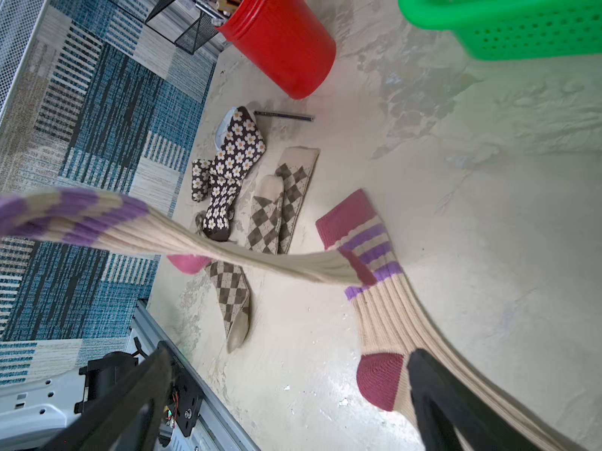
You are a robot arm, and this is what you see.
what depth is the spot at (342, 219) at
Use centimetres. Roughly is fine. 32 centimetres
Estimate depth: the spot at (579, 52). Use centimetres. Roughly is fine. 21 centimetres
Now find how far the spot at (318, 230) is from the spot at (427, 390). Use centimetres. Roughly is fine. 26 centimetres
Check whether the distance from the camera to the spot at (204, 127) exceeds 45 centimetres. Yes
